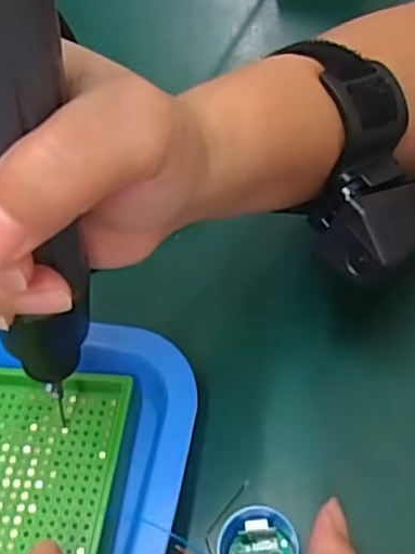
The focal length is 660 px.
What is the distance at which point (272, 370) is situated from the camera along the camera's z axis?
1.029ft

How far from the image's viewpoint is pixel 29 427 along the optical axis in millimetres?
289

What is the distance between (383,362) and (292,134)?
0.13 m

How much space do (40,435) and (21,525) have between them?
36 mm

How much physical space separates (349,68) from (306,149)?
43 millimetres

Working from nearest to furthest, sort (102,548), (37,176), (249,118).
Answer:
(37,176) < (249,118) < (102,548)

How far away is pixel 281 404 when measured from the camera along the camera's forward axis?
0.31 m

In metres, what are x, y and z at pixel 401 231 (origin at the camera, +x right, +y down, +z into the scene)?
(0.079, -0.019, 0.263)

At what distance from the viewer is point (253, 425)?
0.30 metres

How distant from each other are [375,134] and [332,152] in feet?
0.07

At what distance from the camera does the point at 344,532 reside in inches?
9.28

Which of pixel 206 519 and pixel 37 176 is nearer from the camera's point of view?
pixel 37 176

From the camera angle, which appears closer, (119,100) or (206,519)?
(119,100)

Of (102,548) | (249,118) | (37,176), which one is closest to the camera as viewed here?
(37,176)

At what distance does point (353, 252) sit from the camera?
25.6cm

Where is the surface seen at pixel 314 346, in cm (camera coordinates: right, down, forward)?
(5.2, 3.3, 31.7)

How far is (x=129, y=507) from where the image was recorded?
0.883ft

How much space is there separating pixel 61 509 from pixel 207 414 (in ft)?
0.24

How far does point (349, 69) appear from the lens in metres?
0.26

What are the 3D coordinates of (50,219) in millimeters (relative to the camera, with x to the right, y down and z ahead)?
(-36, -13, 152)

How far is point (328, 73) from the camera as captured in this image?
25.7 centimetres

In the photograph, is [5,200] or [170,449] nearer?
[5,200]

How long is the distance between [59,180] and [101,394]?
0.17 metres
